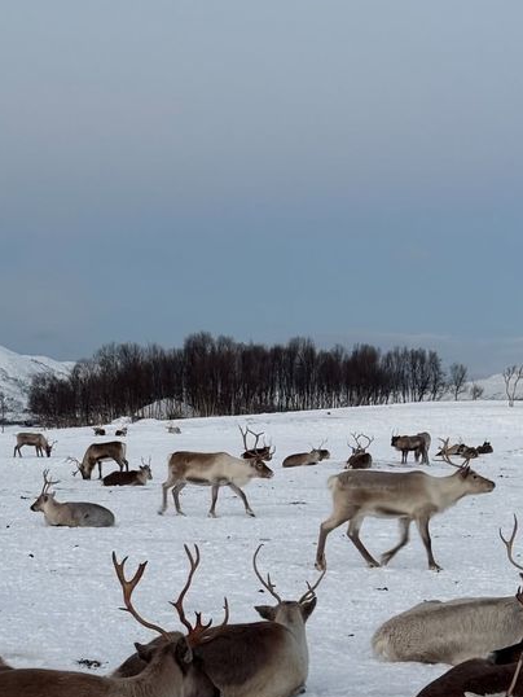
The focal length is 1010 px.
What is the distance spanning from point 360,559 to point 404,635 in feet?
18.3

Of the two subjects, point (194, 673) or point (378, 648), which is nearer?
point (194, 673)

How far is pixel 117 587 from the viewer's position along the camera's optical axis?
1128 centimetres

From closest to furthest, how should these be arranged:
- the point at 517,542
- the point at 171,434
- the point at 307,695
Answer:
the point at 307,695 < the point at 517,542 < the point at 171,434

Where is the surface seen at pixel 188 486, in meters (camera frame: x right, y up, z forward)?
(-1.89, -3.58, 25.90)

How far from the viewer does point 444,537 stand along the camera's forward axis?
16596 millimetres

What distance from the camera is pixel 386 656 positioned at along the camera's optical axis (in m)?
8.67

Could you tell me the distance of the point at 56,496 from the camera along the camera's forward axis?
22335mm

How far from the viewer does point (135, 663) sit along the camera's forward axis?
676 centimetres

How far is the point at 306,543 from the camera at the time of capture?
50.8 ft

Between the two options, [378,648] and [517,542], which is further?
[517,542]

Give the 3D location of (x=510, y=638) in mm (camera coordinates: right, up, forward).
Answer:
(2221, -2579, 8760)

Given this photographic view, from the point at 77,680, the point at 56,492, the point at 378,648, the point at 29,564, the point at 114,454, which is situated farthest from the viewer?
the point at 114,454

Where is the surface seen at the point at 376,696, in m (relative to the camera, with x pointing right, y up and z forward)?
(0.84, -2.56, 7.23)

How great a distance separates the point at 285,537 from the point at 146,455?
67.8 feet

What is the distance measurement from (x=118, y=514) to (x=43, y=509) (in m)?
1.96

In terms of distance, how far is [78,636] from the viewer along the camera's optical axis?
866 centimetres

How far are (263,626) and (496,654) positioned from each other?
177 centimetres

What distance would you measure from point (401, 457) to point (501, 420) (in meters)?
21.1

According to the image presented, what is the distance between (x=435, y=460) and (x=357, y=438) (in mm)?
8190

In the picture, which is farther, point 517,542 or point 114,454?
point 114,454

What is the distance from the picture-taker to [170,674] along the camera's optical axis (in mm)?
5892

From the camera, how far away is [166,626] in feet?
31.2
